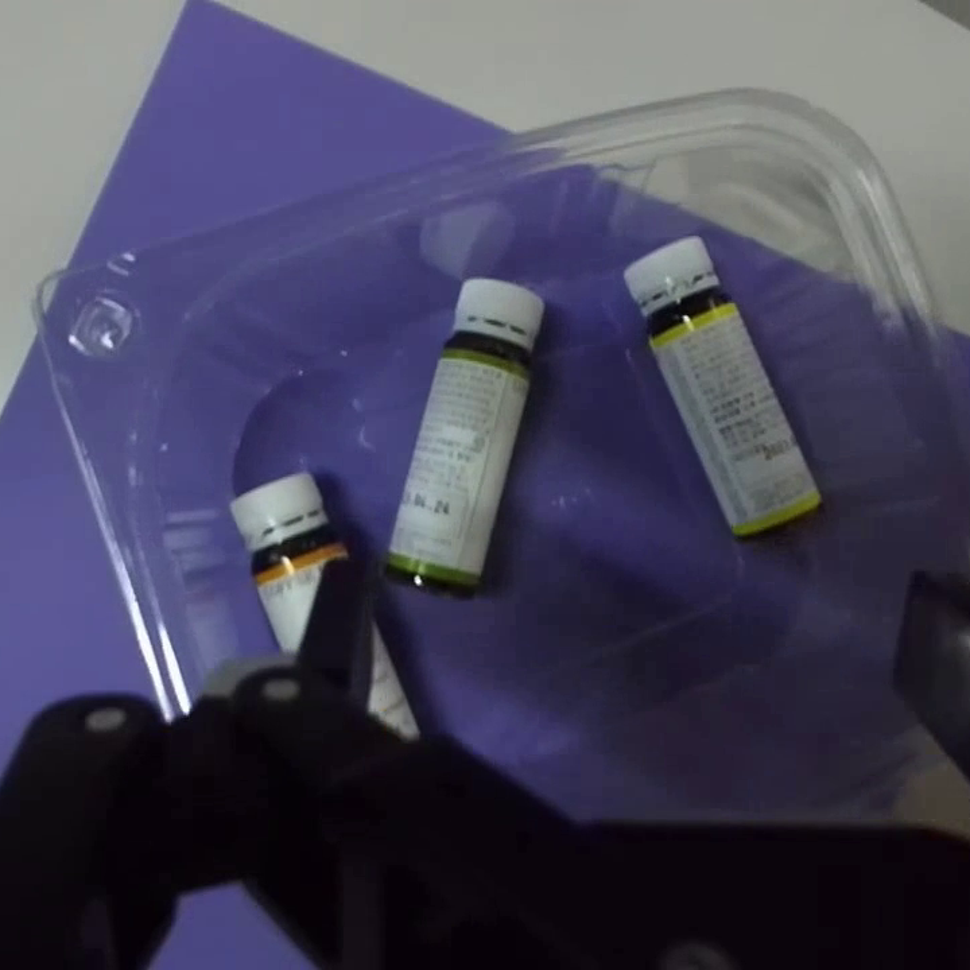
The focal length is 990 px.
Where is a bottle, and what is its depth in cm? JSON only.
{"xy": [705, 354], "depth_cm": 24.8}
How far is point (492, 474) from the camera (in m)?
0.241
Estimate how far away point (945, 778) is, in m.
0.270
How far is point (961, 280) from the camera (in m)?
0.283
